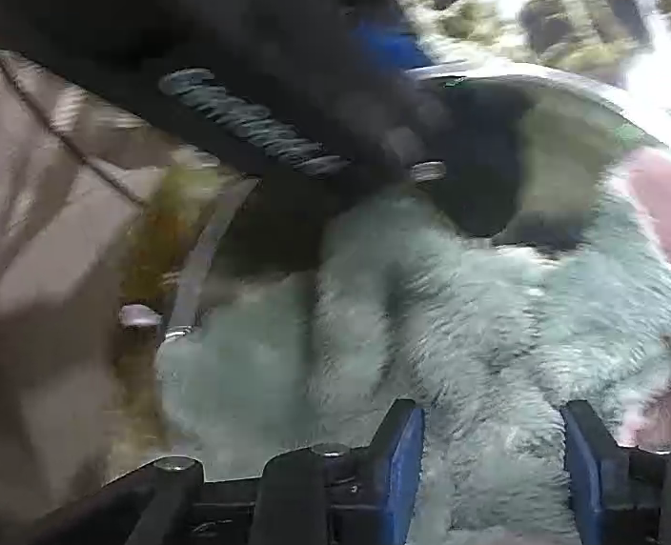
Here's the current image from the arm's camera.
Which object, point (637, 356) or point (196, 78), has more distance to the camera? point (637, 356)
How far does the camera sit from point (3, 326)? 76.1cm
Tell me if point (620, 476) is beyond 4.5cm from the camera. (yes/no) yes
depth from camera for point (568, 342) 13.5cm
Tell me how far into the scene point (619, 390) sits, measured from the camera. 12.9cm
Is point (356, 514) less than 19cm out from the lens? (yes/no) yes
